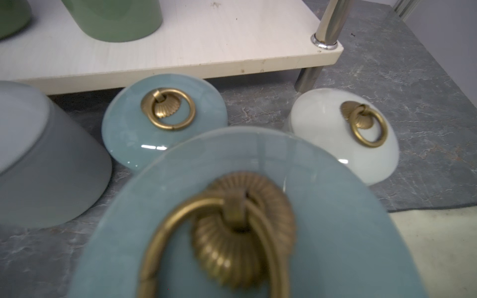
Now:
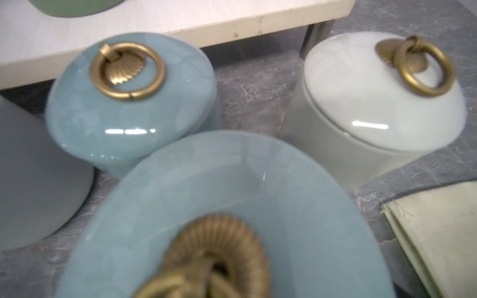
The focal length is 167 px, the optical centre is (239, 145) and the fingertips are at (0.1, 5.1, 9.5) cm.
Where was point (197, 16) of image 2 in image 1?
[213, 54]
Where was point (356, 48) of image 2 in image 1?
[331, 102]
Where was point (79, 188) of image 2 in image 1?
[100, 180]
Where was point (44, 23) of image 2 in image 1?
[88, 45]
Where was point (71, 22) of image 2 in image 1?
[111, 46]
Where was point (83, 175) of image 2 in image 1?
[105, 169]
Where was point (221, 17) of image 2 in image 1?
[232, 56]
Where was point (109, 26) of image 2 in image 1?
[142, 54]
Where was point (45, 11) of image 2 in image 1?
[90, 35]
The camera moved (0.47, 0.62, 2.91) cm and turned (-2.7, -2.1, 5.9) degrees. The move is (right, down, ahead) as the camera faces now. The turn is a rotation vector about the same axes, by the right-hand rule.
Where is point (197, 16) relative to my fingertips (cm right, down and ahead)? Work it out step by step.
Same point in image 1: (213, 54)
Lens distortion: small
With the camera's turn undone = (213, 54) rotated by (2.7, 2.1, -5.9) degrees = (209, 47)
Parallax in y = 47 − 16 = 31 px
Pixels from centre = 47 − 145 = -98 px
Depth = (focal length × move down − pixels from centre × move ahead) / parallax = (167 × 0.62 − (-98) × 2.91) / 31 = (103.54 − (-285.18)) / 31 = 388.72 / 31 = 12.5 cm
Right of the camera ≈ -3.2 cm
Down from the camera ≈ -9.0 cm
From the fingertips = (right, down, depth) − fingertips = (-3.2, -9.0, 12.5) − (0.1, 5.1, 9.5) = (-3.3, -14.1, 3.0) cm
Would closing now pinch that exact spot? no
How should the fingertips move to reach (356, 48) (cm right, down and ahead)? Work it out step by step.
Same point in image 1: (331, 102)
Lens distortion: small
With the camera's turn undone = (331, 102) rotated by (2.7, 2.1, -5.9) degrees = (335, 83)
Parallax in y = 83 − 48 = 35 px
Pixels from centre = 83 − 145 = -62 px
Depth = (focal length × move down − pixels from centre × move ahead) / parallax = (167 × 0.62 − (-62) × 2.91) / 35 = (103.54 − (-180.42)) / 35 = 283.96 / 35 = 8.1 cm
Right of the camera ≈ 5.7 cm
Down from the camera ≈ -4.4 cm
From the fingertips = (right, down, depth) − fingertips = (5.7, -4.4, 8.1) − (0.1, 5.1, 9.5) = (5.6, -9.5, -1.4) cm
Would closing now pinch that exact spot? no
